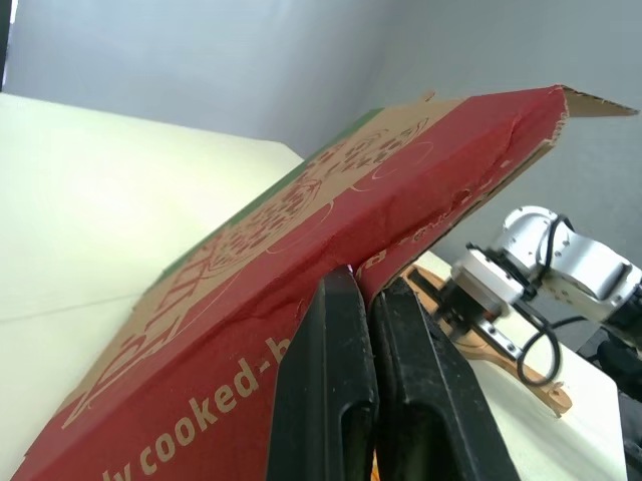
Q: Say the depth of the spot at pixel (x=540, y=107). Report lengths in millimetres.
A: 84 millimetres.
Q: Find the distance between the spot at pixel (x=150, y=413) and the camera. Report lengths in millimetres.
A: 121 millimetres.
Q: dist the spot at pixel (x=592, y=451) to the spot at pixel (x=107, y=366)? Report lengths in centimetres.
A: 46.7 centimetres.
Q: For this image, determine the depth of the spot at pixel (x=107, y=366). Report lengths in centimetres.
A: 17.8 centimetres.
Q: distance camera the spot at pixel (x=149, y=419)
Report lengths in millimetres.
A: 120 millimetres.
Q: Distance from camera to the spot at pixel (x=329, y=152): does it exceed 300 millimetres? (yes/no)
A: No.
